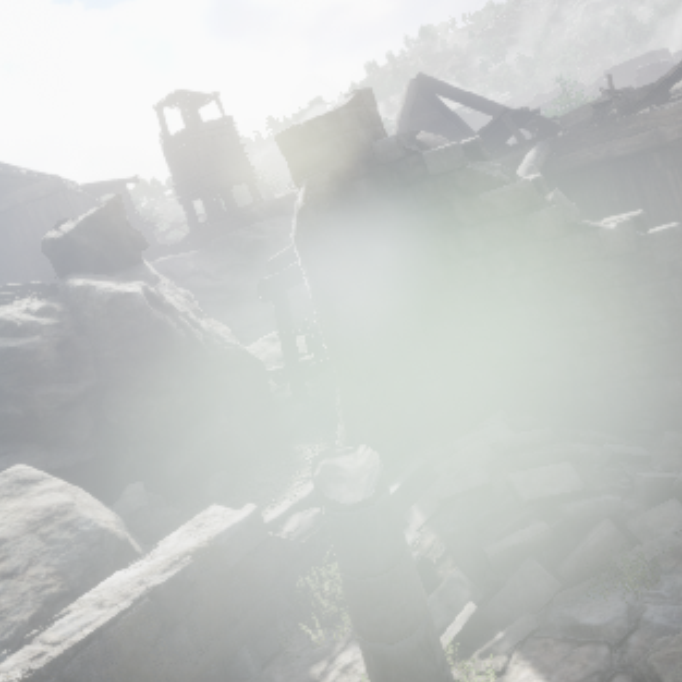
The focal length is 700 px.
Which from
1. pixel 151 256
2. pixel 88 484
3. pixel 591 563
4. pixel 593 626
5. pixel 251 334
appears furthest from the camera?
pixel 151 256

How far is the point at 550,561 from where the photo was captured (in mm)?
7471

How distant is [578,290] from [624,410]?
5.51 feet

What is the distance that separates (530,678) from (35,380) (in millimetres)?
11064

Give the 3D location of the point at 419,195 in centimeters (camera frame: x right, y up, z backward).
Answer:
(114, 219, -1009)

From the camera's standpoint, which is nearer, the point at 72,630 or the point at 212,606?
the point at 72,630

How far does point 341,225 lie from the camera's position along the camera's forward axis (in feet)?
33.2

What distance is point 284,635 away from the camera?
8.07 m

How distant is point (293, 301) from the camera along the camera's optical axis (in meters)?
32.1

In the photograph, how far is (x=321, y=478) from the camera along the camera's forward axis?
5718 millimetres

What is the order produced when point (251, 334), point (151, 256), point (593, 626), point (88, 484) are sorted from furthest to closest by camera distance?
point (151, 256) > point (251, 334) > point (88, 484) > point (593, 626)

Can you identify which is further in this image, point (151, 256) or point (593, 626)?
point (151, 256)

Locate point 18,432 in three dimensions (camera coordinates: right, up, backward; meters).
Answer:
(-6.34, -1.68, -13.99)

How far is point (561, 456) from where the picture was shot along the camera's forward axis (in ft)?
27.9

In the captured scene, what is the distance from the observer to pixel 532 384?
33.6ft

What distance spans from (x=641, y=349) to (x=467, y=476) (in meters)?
2.84

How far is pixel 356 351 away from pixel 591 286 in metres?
3.32

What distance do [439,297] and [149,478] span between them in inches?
309

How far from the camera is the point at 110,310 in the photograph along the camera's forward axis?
560 inches

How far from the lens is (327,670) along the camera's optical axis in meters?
7.35

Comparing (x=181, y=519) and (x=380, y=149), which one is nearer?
(x=380, y=149)

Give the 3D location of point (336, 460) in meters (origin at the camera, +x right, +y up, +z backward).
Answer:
(-0.05, -0.89, -5.85)

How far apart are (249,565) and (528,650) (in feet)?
9.64
